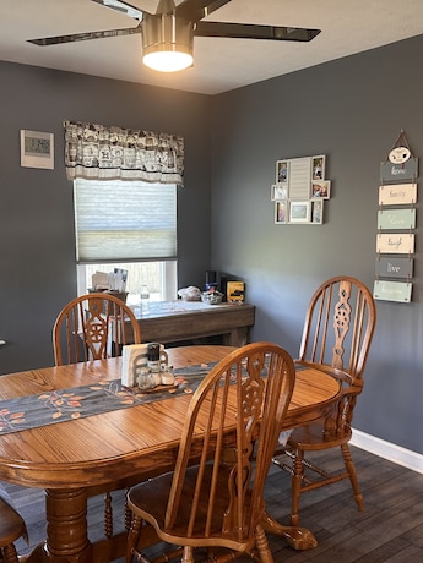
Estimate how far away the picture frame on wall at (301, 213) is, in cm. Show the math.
Endpoints: (299, 200), (299, 224)
True size ≈ 15.8 cm
Apparent size = 224 − 200 = 24 px
Focal length ≈ 540 px
Distance = focal length × true size / apparent size = 540 × 15.8 / 24 = 355.5 cm
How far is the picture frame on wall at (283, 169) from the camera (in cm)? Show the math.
Endpoints: (282, 159), (282, 182)
True size ≈ 16.2 cm
Apparent size = 182 − 159 = 23 px
Distance = focal length × true size / apparent size = 540 × 16.2 / 23 = 380.3 cm
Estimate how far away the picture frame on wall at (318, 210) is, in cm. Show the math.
Endpoints: (318, 198), (317, 224)
True size ≈ 17.0 cm
Apparent size = √((318 − 317)² + (224 − 198)²) = 26 px
Distance = focal length × true size / apparent size = 540 × 17.0 / 26 = 353.1 cm
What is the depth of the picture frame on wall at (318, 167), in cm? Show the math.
Endpoints: (318, 154), (318, 180)
True size ≈ 16.6 cm
Apparent size = 180 − 154 = 26 px
Distance = focal length × true size / apparent size = 540 × 16.6 / 26 = 344.8 cm
